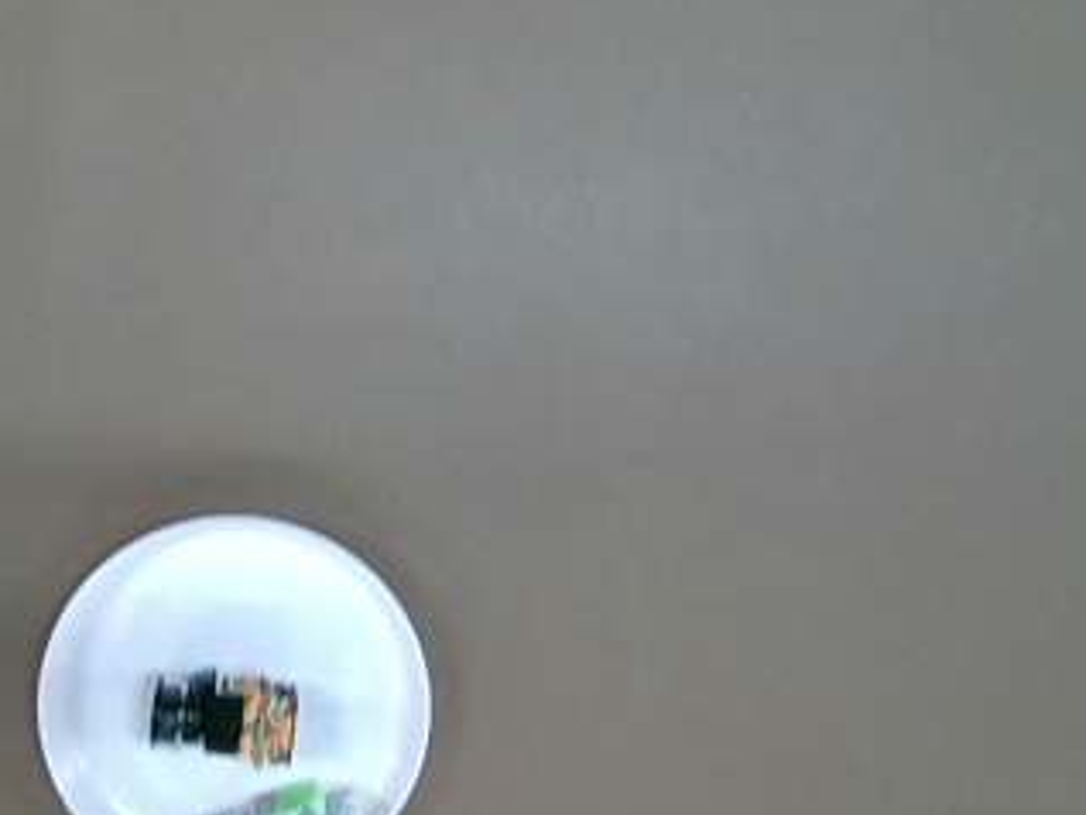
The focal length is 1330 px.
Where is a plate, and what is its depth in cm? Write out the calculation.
Pixel: (220, 594)
Edges: (39, 707), (429, 707)
Span in pixels = 429 - 39 = 390 px
Real span ≈ 18.4 cm
Distance from the camera = focal length × real span / span in pixels = 1330 × 18.4 / 390 = 62.7 cm
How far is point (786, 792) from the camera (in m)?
0.653
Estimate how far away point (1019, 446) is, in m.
0.635
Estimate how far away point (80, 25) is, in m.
0.598
